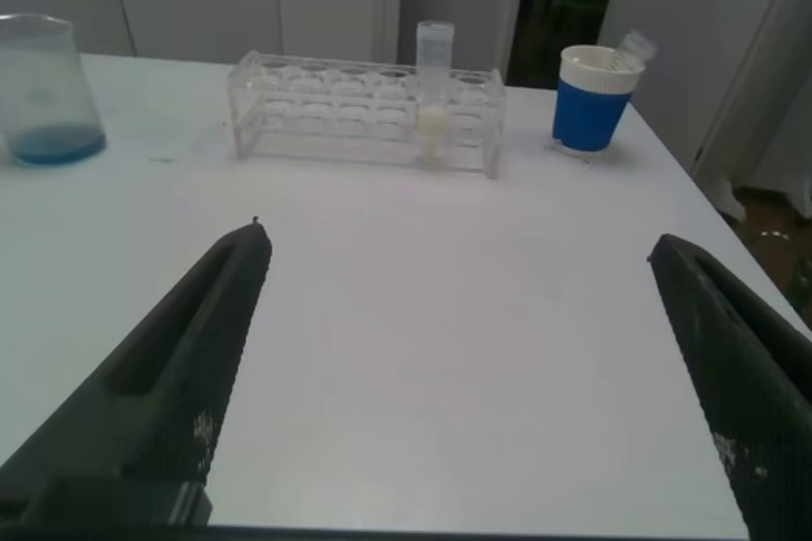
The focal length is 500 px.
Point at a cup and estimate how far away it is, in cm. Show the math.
Position in the image: (17, 47)
Endpoints: (8, 16), (51, 163)
Size in pixels = √((51 − 8)² + (163 − 16)²) = 153 px
Real size ≈ 11.9 cm
Distance from the camera = focal length × real size ÷ size in pixels = 500 × 11.9 ÷ 153 = 38.9 cm
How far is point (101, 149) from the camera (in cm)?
45.4
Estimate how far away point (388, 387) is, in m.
0.273
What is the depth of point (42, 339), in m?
0.283
